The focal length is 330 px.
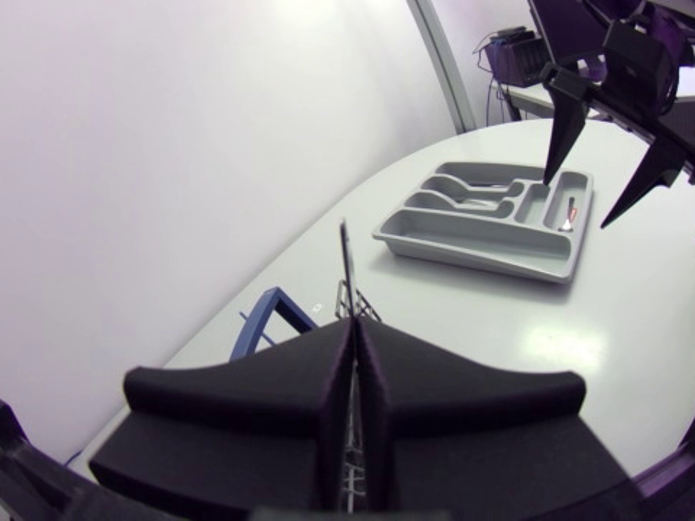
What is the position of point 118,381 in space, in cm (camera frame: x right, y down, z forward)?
(-53.9, 29.6, 59.8)

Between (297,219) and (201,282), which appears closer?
(201,282)

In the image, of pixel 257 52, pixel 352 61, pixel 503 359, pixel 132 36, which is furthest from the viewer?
pixel 352 61

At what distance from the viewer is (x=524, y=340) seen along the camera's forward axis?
0.36 m

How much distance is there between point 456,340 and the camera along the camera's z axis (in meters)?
0.41

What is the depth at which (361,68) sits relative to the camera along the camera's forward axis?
93.5 centimetres

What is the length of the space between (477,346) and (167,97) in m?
0.76

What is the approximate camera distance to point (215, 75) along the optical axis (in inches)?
25.43

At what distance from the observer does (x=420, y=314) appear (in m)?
0.48

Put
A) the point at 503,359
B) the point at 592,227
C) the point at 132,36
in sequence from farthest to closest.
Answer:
the point at 132,36
the point at 592,227
the point at 503,359

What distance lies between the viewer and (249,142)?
0.75m

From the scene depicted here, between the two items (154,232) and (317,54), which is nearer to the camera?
(154,232)

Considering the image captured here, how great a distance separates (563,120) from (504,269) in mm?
286

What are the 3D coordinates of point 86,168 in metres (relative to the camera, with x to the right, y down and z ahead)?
(-0.542, -0.176, 0.498)

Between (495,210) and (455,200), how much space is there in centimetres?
13.1

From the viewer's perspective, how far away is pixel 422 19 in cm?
76.9

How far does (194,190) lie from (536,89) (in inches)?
50.74

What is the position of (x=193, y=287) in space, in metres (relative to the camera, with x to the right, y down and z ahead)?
(-0.363, 0.068, 0.714)

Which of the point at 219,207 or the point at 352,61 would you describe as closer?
the point at 219,207

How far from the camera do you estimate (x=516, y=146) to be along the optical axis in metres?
0.74

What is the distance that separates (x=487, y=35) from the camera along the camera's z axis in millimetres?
1361

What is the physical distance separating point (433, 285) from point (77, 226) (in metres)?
0.70

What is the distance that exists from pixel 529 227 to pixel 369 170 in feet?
2.20
